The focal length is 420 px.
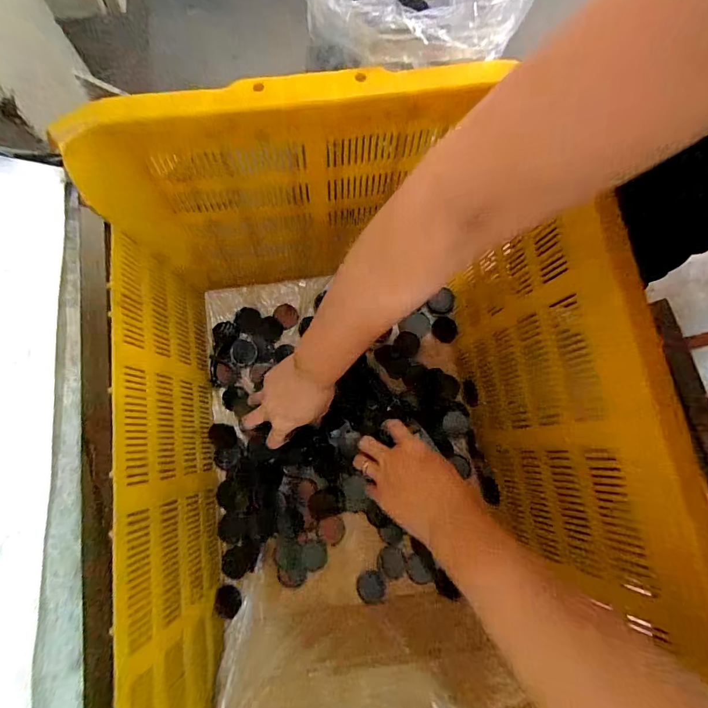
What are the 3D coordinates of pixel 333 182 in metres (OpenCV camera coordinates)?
(-0.022, -0.180, 0.434)

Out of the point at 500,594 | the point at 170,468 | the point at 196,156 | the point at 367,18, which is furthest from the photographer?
the point at 170,468

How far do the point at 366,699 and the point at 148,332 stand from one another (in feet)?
1.410

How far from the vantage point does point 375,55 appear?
0.342m

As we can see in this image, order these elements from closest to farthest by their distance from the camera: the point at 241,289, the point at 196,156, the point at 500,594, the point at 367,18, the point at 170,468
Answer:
the point at 500,594 < the point at 367,18 < the point at 196,156 < the point at 170,468 < the point at 241,289

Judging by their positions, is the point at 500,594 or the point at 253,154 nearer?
the point at 500,594

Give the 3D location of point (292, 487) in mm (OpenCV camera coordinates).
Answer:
(-78, 168, 521)

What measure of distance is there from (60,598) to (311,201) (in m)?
0.413

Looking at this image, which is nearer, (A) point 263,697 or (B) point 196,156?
(B) point 196,156

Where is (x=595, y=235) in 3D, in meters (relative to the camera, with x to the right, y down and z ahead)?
(0.183, -0.090, 0.322)

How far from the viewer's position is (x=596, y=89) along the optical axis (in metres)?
0.198

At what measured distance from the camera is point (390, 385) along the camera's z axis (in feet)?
1.806

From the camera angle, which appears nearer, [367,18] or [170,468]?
[367,18]

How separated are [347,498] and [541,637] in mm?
284

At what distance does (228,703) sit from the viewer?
414 mm

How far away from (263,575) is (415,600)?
179mm

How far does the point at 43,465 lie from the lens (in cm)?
29.1

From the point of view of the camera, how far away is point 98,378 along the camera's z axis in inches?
18.54

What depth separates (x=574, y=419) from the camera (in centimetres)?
36.5

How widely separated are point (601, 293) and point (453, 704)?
0.411 metres

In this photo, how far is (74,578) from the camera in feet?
0.963

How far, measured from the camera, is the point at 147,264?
0.429m

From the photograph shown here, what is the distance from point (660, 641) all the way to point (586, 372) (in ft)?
0.603
